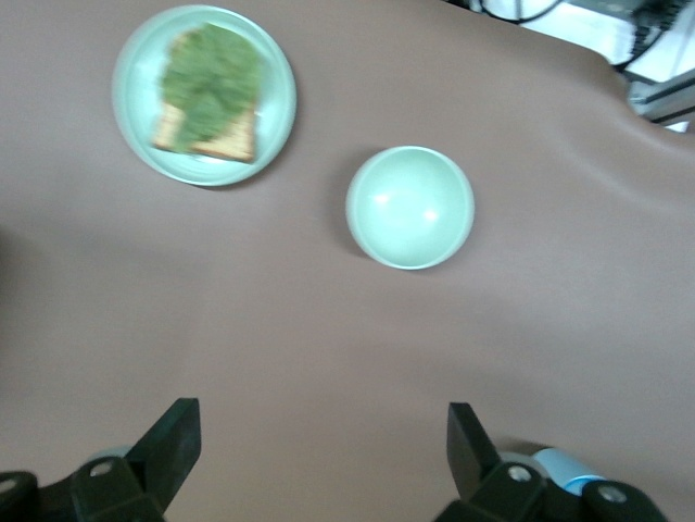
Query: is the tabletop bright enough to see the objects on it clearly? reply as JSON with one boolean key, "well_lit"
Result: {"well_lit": true}
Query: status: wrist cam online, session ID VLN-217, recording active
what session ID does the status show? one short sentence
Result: The session ID is VLN-217.
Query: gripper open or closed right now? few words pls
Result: Open, jaws apart
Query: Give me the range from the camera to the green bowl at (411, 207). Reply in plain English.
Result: The green bowl at (411, 207) appears at a camera distance of 50.8 cm.
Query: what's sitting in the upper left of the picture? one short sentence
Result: It's a pale mint plate holding a slice of bread topped with something green and leafy.
